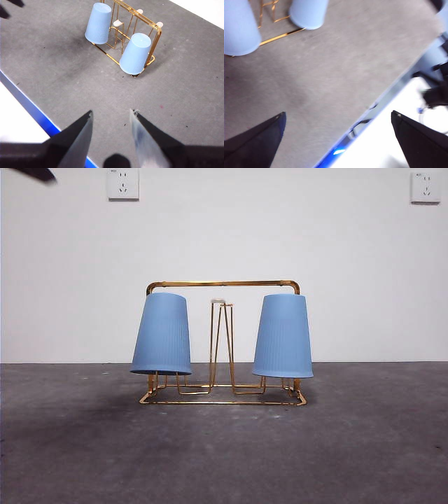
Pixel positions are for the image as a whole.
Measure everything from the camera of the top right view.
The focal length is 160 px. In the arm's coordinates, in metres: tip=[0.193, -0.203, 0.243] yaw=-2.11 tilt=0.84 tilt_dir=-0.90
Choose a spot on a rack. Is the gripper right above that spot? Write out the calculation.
Rack: at (284, 35)
Where the gripper would land: (297, 139)
Gap right in the image ≈ -0.059 m
Gap up in the image ≈ 0.244 m
Image right, in the arm's axes = (cos(yaw), sin(yaw)) = (cos(-2.11), sin(-2.11)) = (-0.513, -0.858)
Image up, in the arm's axes = (-sin(yaw), cos(yaw)) = (0.858, -0.513)
Move = gap right × image right + gap up × image up = -0.059 × (-0.513, -0.858) + 0.244 × (0.858, -0.513) = (0.240, -0.075) m
Target = tip + move = (0.193, -0.203) + (0.240, -0.075) = (0.433, -0.278) m
Length of the move = √(0.240² + (-0.075)²) = 0.251 m
Lined up (within 0.02 m)? 0.251 ≥ 0.02, so no
